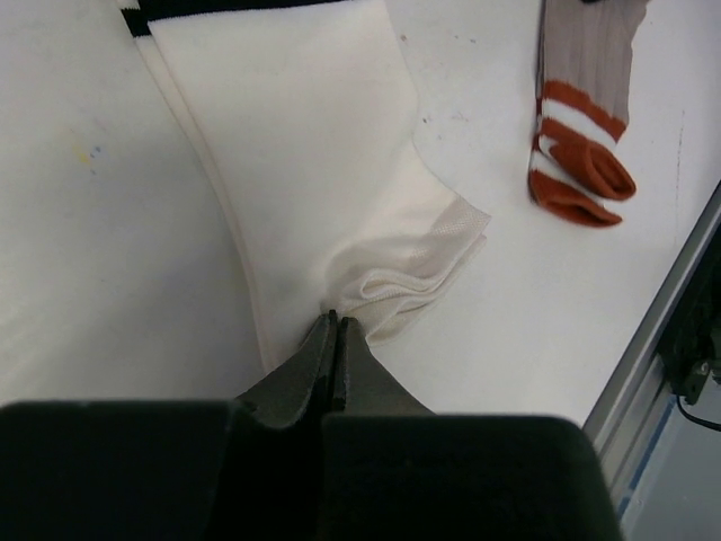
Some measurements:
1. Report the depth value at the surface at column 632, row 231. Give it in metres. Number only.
0.285
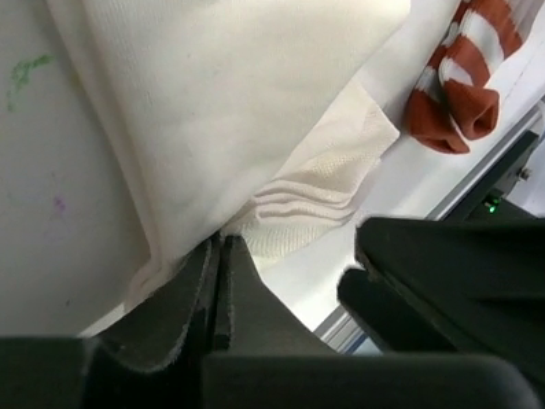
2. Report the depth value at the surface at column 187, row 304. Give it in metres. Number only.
0.094
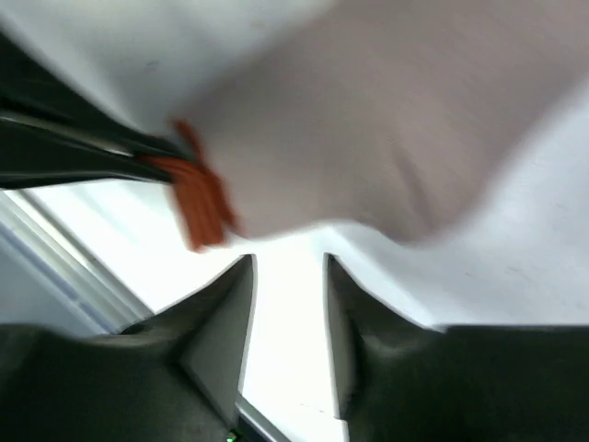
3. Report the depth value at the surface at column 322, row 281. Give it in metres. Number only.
0.203
